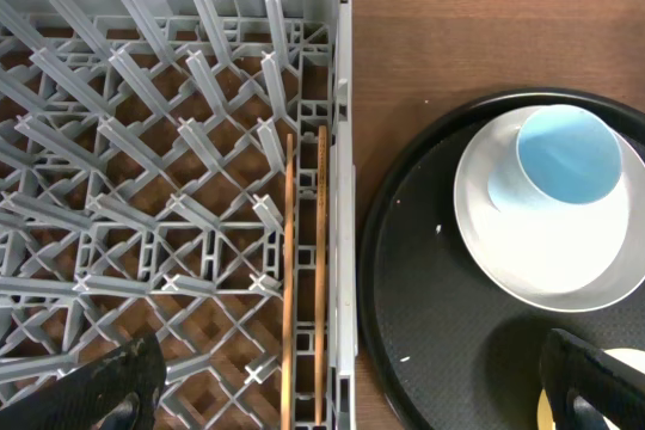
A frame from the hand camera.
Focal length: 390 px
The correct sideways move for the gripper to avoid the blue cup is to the left.
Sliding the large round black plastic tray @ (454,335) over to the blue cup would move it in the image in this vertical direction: up.
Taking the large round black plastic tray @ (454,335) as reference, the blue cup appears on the right side in the photo.
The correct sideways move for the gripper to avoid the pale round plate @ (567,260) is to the left.
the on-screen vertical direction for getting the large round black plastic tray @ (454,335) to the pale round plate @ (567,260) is up
